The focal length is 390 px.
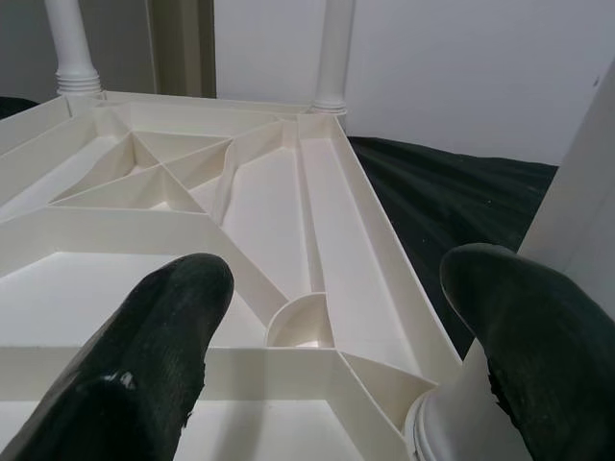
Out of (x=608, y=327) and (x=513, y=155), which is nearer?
(x=608, y=327)

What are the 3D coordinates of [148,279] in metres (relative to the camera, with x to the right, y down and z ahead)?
(-0.032, 0.011, 0.078)

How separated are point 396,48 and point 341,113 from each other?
0.098 m

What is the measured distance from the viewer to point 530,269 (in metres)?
0.077

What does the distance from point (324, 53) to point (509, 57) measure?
21.8 centimetres

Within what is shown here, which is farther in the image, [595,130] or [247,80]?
[247,80]

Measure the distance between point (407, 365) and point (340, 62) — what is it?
1.318 feet

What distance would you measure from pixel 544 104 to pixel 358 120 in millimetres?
224

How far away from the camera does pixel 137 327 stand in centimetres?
6.3

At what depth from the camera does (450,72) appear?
467 millimetres

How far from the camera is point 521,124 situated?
481 millimetres

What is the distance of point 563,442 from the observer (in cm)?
6.1

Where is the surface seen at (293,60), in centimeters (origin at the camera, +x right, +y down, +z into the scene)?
(-1.7, -20.5, 47.8)

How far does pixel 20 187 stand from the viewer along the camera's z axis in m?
0.288

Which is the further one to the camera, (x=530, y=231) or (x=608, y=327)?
(x=530, y=231)

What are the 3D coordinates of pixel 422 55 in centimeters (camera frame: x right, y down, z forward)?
(13.7, -20.4, 46.3)

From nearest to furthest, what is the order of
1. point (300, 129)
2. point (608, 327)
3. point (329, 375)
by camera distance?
point (608, 327) < point (329, 375) < point (300, 129)

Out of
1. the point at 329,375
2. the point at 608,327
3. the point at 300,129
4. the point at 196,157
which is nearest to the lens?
the point at 608,327

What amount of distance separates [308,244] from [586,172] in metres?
0.190

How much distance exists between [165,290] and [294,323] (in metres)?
0.111

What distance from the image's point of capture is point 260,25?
473 mm

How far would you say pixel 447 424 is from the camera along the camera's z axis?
11.5cm

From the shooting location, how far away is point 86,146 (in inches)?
15.48
